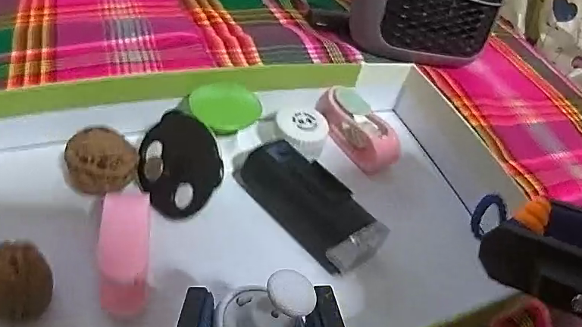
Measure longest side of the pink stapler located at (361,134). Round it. It measures roughly 5cm.
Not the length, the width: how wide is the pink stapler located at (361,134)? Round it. Roughly 3cm.
